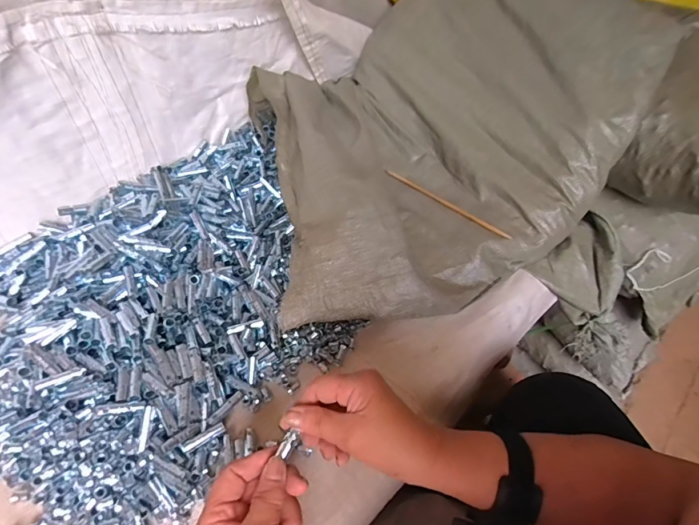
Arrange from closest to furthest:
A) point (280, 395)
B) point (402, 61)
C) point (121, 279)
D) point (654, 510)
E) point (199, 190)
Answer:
point (654, 510), point (280, 395), point (121, 279), point (199, 190), point (402, 61)

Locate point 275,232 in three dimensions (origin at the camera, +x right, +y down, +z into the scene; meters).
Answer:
(-0.108, -0.044, 0.605)

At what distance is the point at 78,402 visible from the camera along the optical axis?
422mm

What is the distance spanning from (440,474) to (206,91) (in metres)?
0.594

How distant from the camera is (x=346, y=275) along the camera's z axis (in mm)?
480

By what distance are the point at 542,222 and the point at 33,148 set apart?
657mm

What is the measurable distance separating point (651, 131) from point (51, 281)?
82.1 centimetres

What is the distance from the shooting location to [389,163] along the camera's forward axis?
656 millimetres

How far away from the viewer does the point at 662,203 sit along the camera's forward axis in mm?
596

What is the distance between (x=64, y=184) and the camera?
55.0 cm

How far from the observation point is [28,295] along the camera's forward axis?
0.518 m

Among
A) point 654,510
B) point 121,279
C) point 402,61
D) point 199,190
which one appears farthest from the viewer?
point 402,61

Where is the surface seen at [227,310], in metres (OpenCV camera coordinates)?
(-0.150, 0.061, 0.511)

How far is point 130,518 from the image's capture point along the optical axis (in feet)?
1.229

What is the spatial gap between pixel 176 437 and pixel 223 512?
12.9cm

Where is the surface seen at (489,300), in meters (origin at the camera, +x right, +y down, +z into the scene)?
(0.193, 0.052, 0.533)

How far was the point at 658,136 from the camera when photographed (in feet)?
1.766

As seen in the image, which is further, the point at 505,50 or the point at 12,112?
the point at 505,50

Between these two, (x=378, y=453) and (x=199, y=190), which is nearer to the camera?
(x=378, y=453)

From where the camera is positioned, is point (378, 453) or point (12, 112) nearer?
point (378, 453)

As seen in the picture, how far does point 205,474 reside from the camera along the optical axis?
399 millimetres

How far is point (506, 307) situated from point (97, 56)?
598mm

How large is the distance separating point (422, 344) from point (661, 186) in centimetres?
43.7
